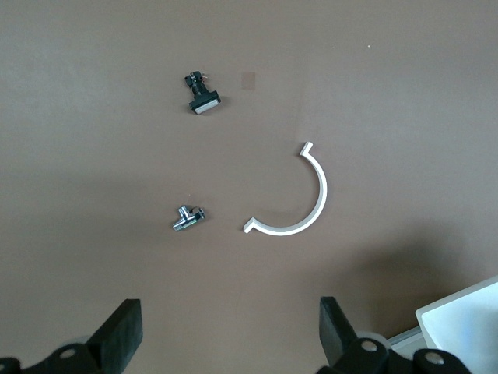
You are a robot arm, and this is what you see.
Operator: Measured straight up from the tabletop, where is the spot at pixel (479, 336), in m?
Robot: 0.215 m
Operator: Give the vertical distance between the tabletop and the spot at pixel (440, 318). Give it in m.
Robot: 0.217 m
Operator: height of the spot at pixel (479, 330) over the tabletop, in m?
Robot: 0.215 m
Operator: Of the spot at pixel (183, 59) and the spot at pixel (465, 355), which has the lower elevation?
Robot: The spot at pixel (183, 59)
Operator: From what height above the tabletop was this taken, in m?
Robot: 0.542 m
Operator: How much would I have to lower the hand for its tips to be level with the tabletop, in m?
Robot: 0.389 m
